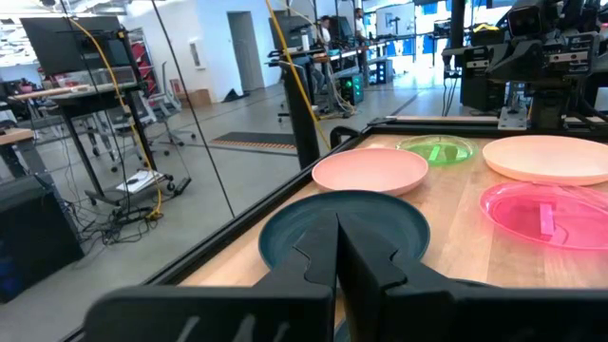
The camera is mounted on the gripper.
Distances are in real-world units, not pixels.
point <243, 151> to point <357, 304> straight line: 11.9 feet
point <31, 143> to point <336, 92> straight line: 11.8 feet
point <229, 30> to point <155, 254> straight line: 17.2 feet
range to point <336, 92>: 15.2 feet
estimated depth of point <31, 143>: 6.8 feet
